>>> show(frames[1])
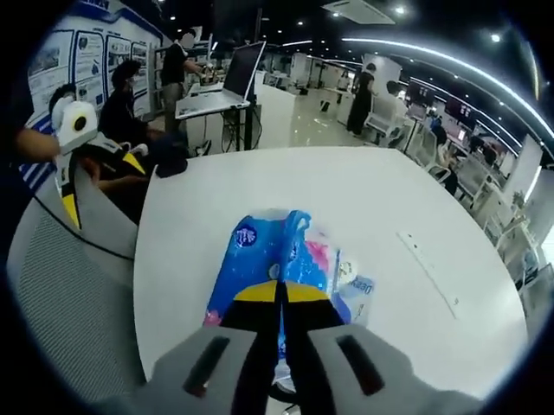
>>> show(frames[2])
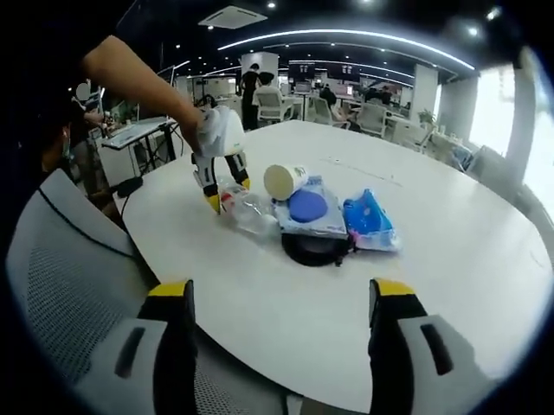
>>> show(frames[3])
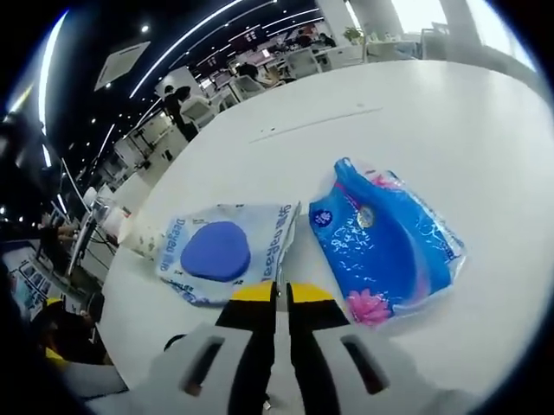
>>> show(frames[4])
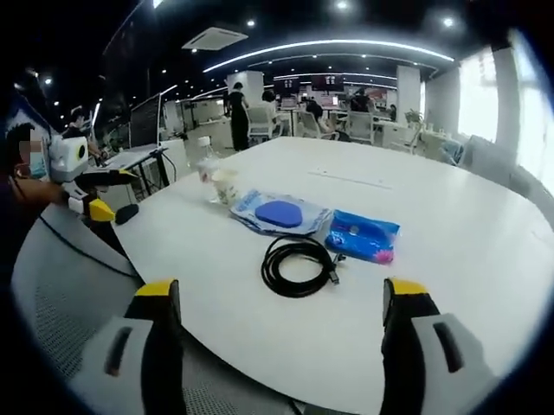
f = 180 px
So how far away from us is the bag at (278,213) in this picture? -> roughly 39.5 centimeters
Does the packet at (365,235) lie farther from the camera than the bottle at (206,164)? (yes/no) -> no
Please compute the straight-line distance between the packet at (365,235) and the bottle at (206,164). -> roughly 39.8 centimeters
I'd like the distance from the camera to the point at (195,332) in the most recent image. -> roughly 18.0 centimeters
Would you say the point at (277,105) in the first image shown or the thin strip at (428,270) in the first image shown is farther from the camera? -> the point at (277,105) in the first image shown
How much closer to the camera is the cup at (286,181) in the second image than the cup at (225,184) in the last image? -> 7.2 centimeters
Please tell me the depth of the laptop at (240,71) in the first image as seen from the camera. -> roughly 57.4 centimeters
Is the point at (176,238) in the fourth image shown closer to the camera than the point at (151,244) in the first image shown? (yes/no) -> no
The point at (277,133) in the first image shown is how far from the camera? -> roughly 204.8 centimeters
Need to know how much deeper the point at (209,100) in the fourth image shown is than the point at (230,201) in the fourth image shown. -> roughly 457.3 centimeters
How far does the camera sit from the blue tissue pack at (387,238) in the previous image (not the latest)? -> roughly 10.7 centimeters
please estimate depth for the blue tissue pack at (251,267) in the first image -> roughly 12.9 centimeters
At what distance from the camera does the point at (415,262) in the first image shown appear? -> roughly 32.0 centimeters
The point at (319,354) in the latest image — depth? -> roughly 15.7 centimeters
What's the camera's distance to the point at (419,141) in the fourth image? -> roughly 219.4 centimeters
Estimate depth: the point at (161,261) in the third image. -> roughly 22.1 centimeters
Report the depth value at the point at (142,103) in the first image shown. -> roughly 251.1 centimeters
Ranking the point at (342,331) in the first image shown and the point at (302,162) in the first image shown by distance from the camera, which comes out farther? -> the point at (302,162) in the first image shown
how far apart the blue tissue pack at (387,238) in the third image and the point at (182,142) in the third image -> roughly 480.8 centimeters
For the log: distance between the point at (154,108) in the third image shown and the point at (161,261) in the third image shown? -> roughly 613.6 centimeters
